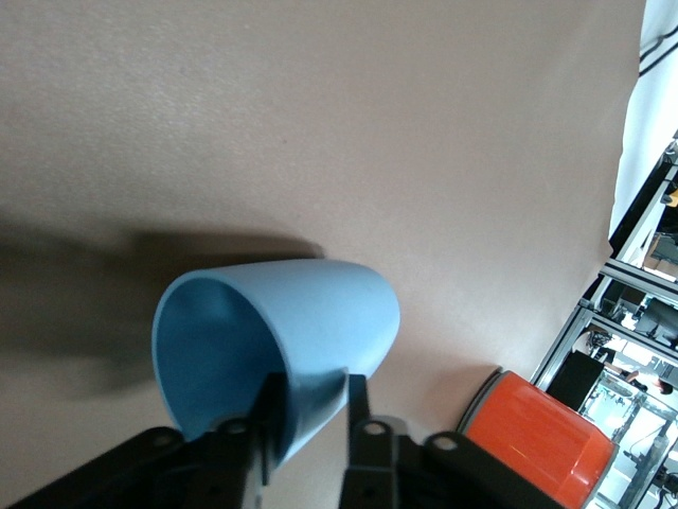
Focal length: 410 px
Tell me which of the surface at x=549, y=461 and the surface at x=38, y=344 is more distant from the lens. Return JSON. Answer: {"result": "surface at x=549, y=461"}
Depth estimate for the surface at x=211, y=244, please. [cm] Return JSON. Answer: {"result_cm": 16.9}
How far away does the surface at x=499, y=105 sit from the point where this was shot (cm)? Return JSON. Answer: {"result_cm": 30.1}
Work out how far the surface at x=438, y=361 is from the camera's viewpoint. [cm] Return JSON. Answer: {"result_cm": 45.2}
